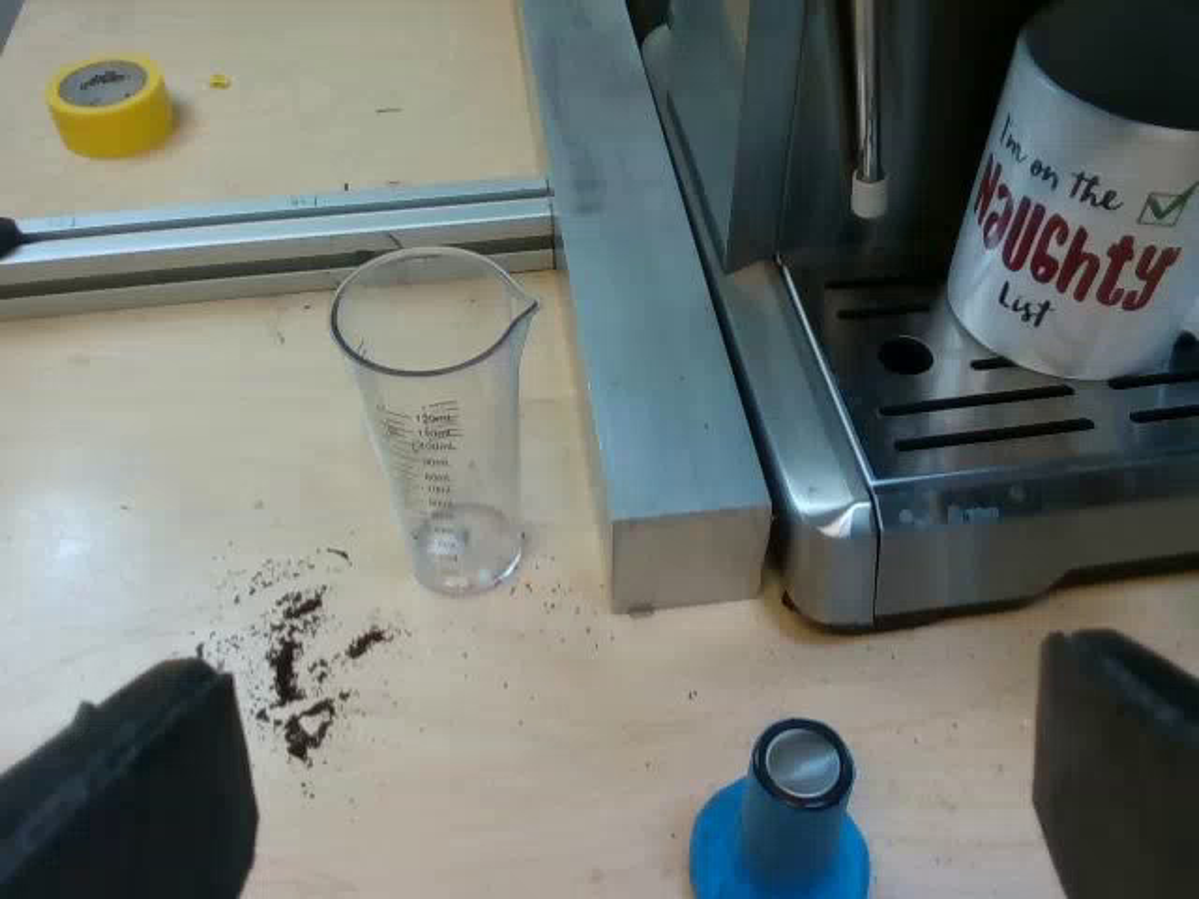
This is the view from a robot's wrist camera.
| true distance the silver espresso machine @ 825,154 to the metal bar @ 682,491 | 132 millimetres. |
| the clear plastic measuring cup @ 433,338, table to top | 112 millimetres. |
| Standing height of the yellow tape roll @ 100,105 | 24 millimetres. |
